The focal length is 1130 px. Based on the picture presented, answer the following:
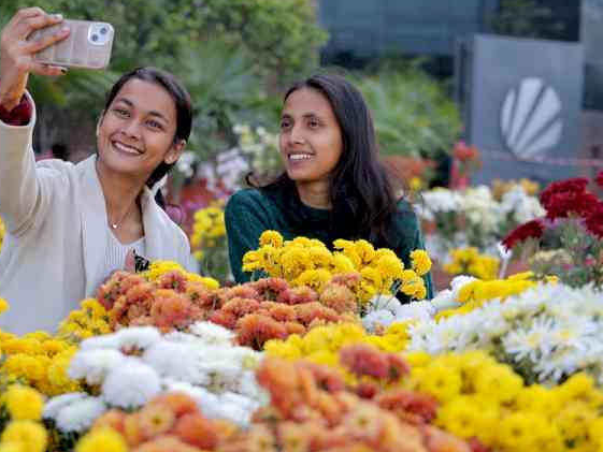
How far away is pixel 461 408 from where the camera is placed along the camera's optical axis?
1836 mm

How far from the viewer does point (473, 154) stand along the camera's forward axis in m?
10.9

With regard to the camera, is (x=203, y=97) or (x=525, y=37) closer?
(x=203, y=97)

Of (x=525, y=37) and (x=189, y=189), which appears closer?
(x=189, y=189)

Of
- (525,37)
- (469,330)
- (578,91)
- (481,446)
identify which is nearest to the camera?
(481,446)

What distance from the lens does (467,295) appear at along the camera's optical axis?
102 inches

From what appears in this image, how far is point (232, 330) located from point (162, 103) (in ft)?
3.95

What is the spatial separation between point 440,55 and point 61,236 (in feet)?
71.2

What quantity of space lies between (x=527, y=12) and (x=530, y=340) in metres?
22.9

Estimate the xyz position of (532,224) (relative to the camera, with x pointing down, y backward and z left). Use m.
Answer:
(0.00, -2.77, -0.57)

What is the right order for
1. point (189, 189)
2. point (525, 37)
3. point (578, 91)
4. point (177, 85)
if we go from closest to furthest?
point (177, 85)
point (189, 189)
point (578, 91)
point (525, 37)

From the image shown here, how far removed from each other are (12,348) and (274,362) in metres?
0.87

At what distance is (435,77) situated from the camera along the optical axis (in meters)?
23.9

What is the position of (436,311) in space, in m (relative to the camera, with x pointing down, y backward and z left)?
(0.22, -2.86, -0.34)

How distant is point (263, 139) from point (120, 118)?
627 centimetres

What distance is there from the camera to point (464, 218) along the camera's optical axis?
27.7ft

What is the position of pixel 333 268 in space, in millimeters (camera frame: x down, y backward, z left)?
(112, -2944, -84)

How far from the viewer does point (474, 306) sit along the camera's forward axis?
2432mm

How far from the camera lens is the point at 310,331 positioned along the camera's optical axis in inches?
92.4

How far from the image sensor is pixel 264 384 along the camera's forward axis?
5.61ft

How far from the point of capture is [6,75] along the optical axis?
111 inches

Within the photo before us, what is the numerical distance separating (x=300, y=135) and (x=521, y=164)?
15.3 m

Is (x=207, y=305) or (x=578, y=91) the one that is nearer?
(x=207, y=305)
